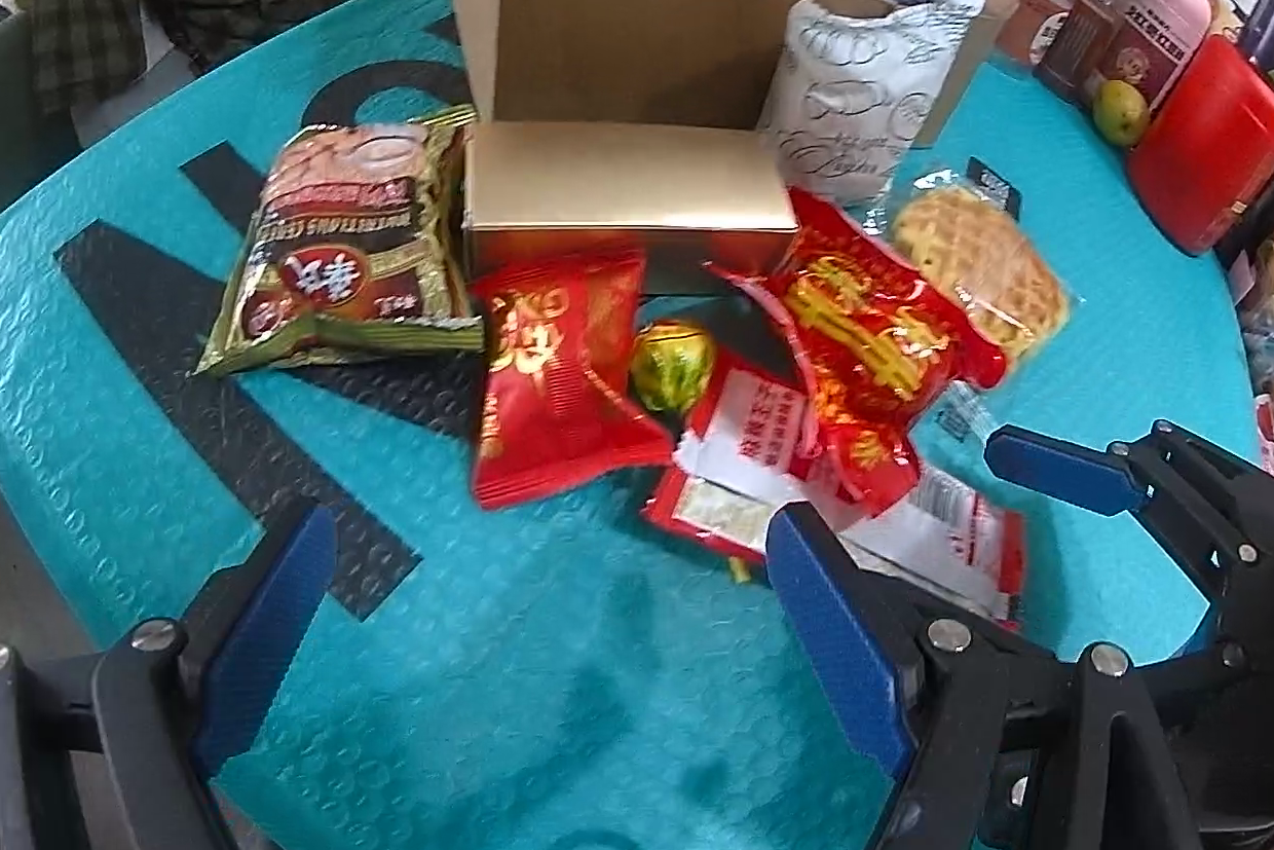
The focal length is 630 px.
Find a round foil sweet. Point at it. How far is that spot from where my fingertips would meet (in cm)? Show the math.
Where the fingertips would meet: pixel (542, 495), depth ≈ 13.1 cm
Round foil sweet: pixel (672, 367), depth ≈ 16.6 cm
Forward = object depth - fingertip depth = 16.6 - 13.1 = 3.5 cm
Right of the fingertips ≈ 3.5 cm
Down from the fingertips ≈ -2.5 cm
Distance = sqrt(forward^2 + right^2 + down^2) = sqrt(3.5^2 + 3.5^2 + (-2.5)^2) = 5.5 cm
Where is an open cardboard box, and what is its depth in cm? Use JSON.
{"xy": [610, 48], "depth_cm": 19.2}
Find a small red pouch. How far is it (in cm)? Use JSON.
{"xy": [559, 387], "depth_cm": 15.5}
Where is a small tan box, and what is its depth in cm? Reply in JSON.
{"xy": [631, 192], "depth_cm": 17.8}
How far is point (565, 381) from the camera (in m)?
0.155
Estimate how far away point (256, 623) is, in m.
0.077
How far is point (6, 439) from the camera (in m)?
0.140
